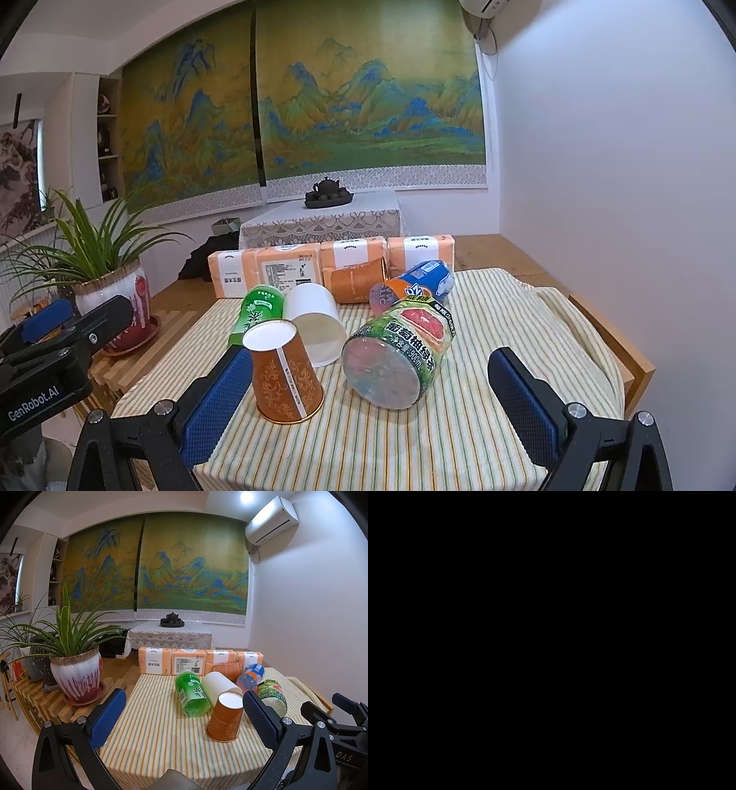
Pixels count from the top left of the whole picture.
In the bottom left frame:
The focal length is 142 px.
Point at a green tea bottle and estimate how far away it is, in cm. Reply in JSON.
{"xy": [192, 694], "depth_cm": 28.4}
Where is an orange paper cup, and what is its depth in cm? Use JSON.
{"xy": [224, 717], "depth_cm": 21.2}
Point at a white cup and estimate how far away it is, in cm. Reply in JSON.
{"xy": [222, 686], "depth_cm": 29.7}
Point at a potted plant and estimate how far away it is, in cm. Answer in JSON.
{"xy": [76, 672], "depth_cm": 25.0}
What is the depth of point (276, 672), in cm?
50.0
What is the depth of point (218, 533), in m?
1.420
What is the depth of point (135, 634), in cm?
112.3
